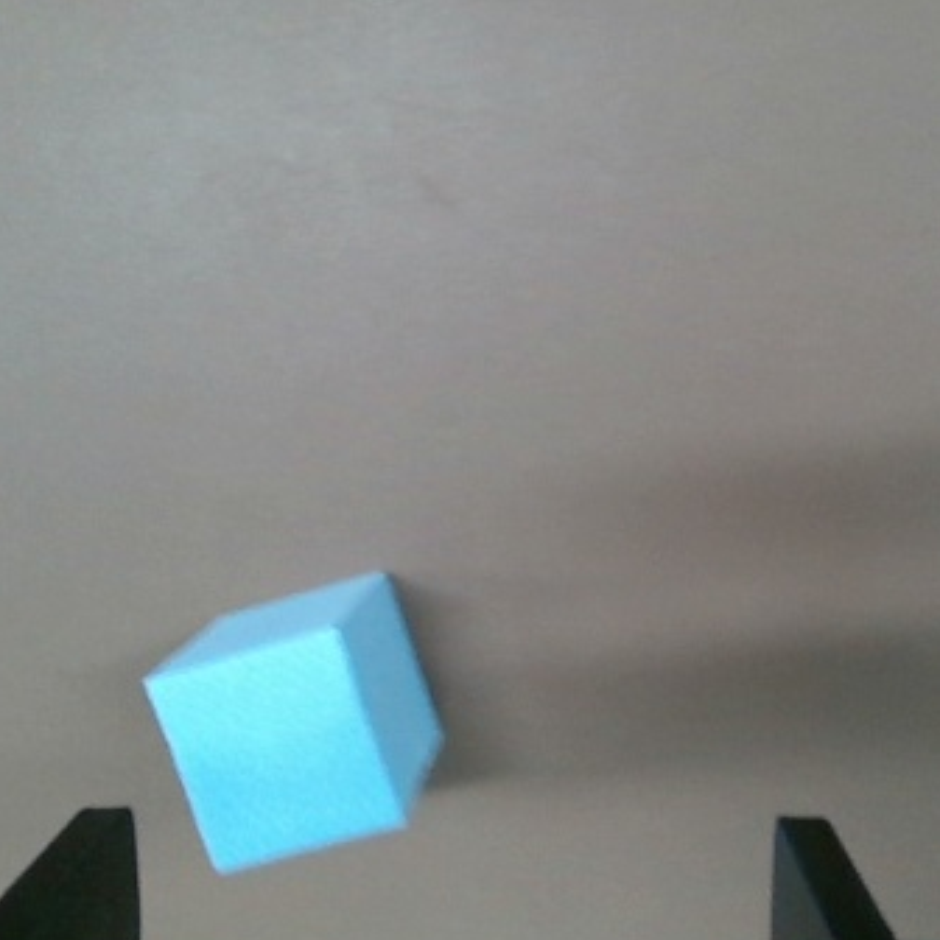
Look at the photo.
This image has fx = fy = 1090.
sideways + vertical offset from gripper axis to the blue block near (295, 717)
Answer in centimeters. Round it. 5cm left, 3cm down.
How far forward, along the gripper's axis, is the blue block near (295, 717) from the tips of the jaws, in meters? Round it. About 0.13m.
